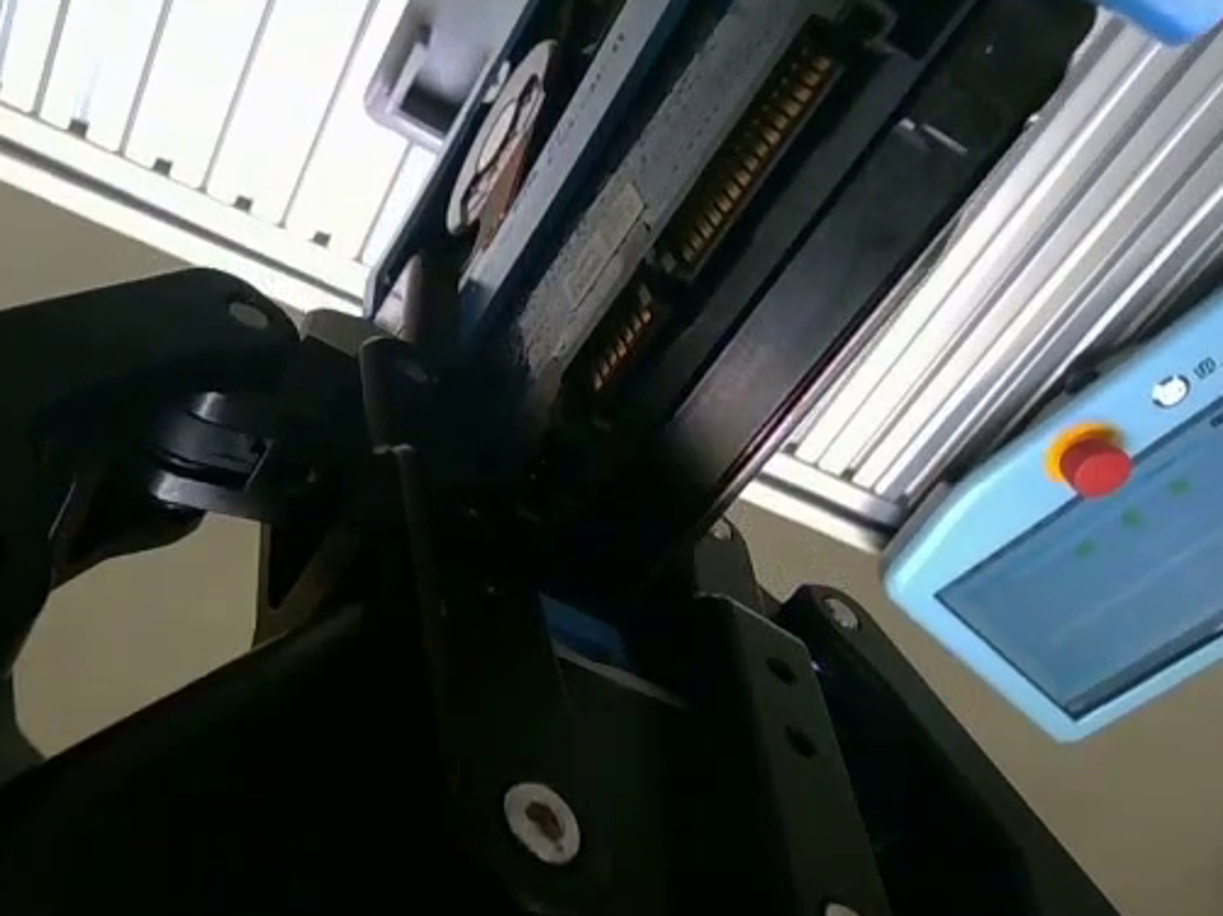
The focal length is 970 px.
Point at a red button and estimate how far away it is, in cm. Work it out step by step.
Location: (1095, 464)
Edges: (1073, 443), (1118, 488)
Size in the image = sqrt((1118 - 1073)^2 + (488 - 443)^2) = 64 px
True size ≈ 3.1 cm
Distance = focal length * true size / size in the image = 970 * 3.1 / 64 = 47.0 cm
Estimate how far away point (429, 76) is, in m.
0.419
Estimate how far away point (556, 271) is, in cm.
12.9
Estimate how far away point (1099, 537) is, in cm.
52.5
